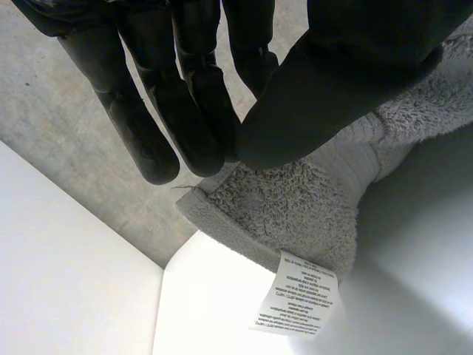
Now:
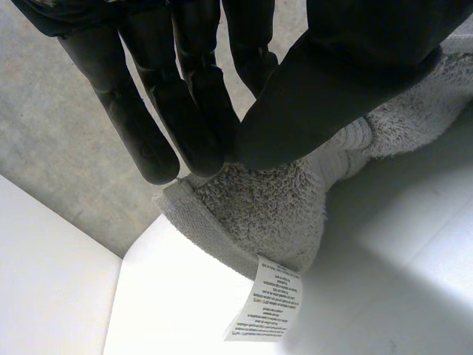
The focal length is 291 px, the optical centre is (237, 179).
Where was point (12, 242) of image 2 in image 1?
[67, 250]
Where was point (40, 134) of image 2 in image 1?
[92, 148]
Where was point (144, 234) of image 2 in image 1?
[185, 245]
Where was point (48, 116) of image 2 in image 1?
[100, 130]
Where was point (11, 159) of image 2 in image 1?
[66, 171]
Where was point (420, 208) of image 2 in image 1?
out of view
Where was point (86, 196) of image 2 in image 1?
[131, 206]
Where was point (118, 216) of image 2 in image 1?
[161, 227]
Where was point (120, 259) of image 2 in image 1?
[162, 269]
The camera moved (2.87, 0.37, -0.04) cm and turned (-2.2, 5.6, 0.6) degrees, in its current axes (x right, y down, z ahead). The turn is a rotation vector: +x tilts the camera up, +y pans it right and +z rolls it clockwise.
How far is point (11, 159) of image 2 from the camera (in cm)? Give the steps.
Match in image 1: (66, 171)
Lens distortion: small
Corrected for the turn = (66, 171) rotated by (2.2, -5.6, -0.6) degrees = (25, 161)
Parallax in x = 25 - 11 = 14 px
Pixels from centre = 25 - 237 = -212 px
Depth = (focal length * move right - pixels from centre * move ahead) / parallax = (291 * 2.87 - (-212) * (-0.04)) / 14 = (835.17 - 8.48) / 14 = 826.69 / 14 = 59.0 cm
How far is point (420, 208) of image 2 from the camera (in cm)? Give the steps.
Match in image 1: out of view, so can't triangulate
Depth by eye ~ 18.7 cm
